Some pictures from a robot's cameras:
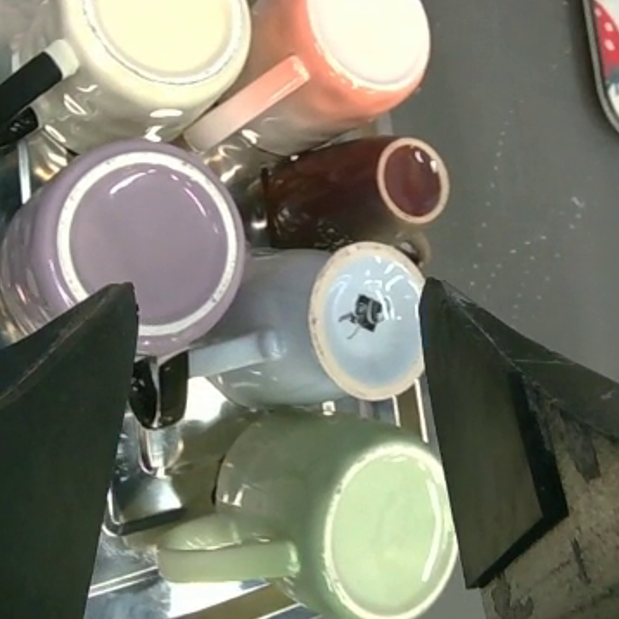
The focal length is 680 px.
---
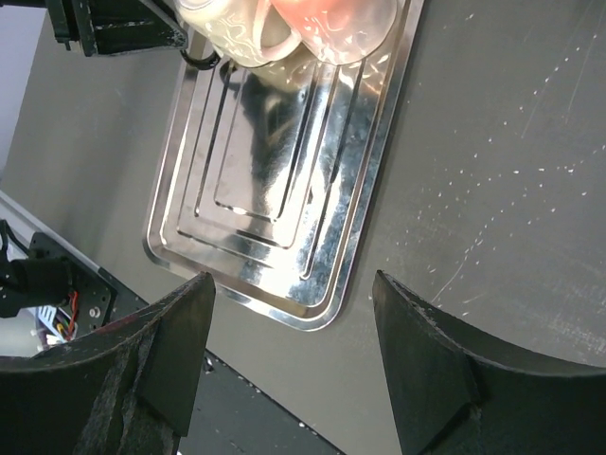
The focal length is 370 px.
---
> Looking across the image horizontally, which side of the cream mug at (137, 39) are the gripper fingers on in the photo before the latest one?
right
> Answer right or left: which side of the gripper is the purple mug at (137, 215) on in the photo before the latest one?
left
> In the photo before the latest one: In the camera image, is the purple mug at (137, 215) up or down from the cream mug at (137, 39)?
down
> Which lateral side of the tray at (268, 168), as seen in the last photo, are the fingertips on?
right
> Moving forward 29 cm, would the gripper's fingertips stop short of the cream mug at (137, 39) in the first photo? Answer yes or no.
no
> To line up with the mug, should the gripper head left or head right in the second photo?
left
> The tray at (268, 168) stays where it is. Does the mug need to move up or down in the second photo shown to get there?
down
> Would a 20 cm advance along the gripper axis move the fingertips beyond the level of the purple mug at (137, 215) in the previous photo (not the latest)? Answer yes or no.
yes
